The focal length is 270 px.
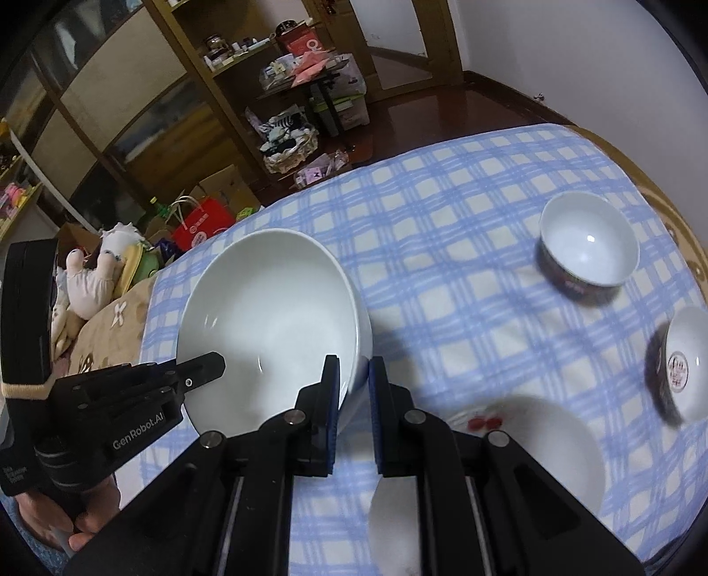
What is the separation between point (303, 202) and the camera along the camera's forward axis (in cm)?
39.9

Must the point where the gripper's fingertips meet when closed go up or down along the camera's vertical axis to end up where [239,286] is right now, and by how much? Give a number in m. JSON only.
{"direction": "up", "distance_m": 0.042}

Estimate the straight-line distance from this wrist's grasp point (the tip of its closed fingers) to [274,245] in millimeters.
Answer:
87

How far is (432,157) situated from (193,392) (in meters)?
0.405

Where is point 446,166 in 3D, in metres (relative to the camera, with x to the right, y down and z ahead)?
(0.132, -0.179, 0.341)

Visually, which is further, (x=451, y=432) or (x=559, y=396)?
(x=559, y=396)

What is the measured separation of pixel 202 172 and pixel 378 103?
1.239 meters

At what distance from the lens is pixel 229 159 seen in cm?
115.4

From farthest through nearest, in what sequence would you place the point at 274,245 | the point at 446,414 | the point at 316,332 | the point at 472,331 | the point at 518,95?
the point at 518,95, the point at 472,331, the point at 446,414, the point at 316,332, the point at 274,245

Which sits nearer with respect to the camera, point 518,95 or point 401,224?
point 401,224

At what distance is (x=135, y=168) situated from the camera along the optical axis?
1014mm

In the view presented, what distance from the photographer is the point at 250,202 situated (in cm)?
114.5

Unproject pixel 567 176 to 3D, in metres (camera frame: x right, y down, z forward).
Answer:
(0.292, -0.161, 0.261)

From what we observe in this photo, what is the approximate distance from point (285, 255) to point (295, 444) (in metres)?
0.119

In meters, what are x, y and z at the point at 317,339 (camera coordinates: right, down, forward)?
(-0.024, 0.030, 0.180)

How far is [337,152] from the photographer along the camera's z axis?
1.059 metres

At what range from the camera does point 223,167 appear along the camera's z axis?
117.9 centimetres

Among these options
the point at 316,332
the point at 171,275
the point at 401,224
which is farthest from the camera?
the point at 171,275

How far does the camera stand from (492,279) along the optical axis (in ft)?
0.774

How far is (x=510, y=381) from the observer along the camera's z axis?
19.4cm

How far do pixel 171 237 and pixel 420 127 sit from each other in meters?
1.343

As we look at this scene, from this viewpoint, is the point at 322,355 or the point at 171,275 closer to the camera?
the point at 322,355

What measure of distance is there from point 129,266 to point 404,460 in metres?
0.986

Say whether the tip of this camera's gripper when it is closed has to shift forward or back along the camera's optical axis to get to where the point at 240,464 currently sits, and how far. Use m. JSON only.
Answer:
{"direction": "back", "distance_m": 0.067}

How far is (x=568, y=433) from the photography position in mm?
136

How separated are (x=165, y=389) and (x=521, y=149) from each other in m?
0.481

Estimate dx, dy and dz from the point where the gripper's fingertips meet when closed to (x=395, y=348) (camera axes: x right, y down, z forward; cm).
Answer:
(3.8, 1.3, 11.3)
